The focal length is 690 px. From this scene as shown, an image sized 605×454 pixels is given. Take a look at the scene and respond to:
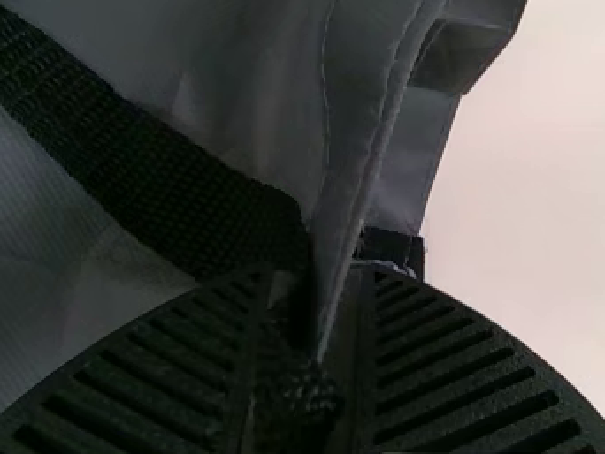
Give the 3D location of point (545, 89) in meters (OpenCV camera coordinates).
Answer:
(0.154, -0.087, 0.424)

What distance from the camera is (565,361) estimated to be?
373mm

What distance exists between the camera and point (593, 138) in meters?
0.427

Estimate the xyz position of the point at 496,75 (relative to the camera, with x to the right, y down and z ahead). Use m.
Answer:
(0.119, -0.093, 0.413)

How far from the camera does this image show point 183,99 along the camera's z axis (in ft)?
0.658

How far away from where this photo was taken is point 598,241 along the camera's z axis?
1.326 feet

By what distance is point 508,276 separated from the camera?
0.376 m

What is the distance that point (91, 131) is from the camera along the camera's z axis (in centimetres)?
18.1

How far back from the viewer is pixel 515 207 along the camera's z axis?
390 mm

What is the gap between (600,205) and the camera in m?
0.413

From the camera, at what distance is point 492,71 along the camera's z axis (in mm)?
413

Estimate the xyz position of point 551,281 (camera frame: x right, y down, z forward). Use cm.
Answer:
(14.2, 3.1, 38.4)
